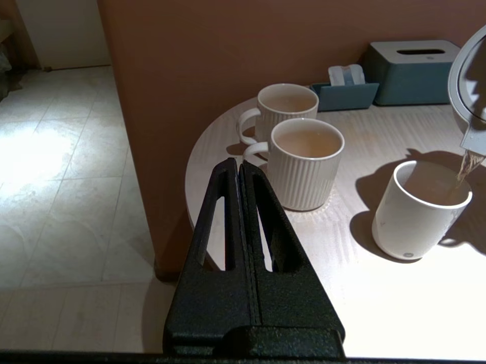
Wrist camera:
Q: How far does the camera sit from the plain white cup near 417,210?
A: 0.332 m from the camera.
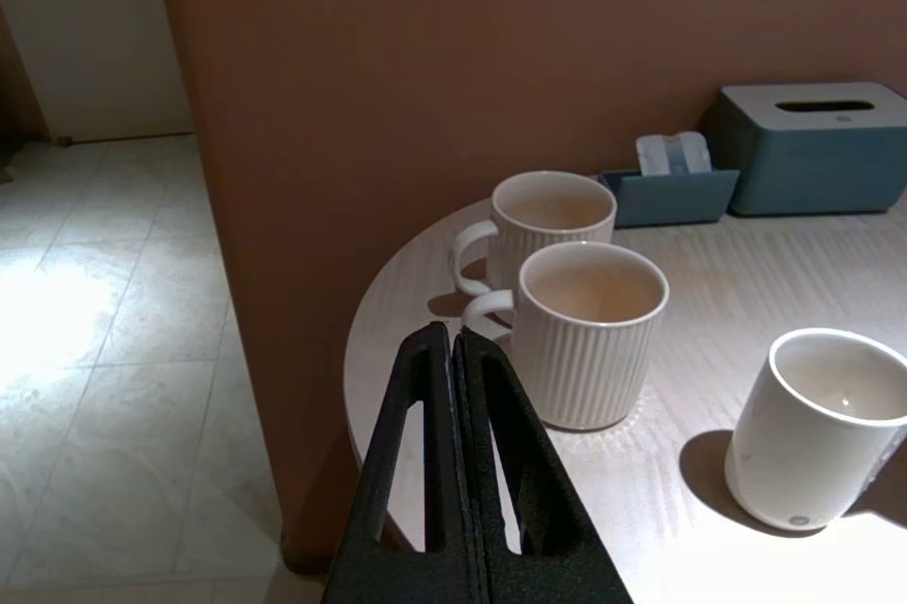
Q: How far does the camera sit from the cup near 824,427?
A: 0.328 m from the camera.
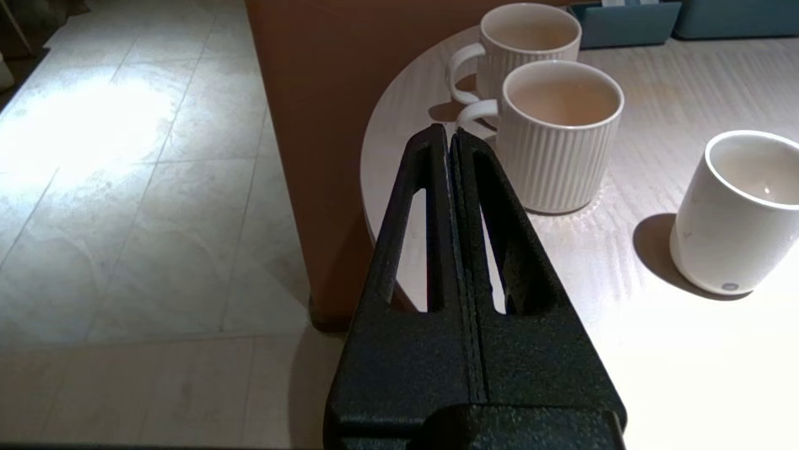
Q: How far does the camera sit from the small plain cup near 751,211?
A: 0.332 m from the camera.
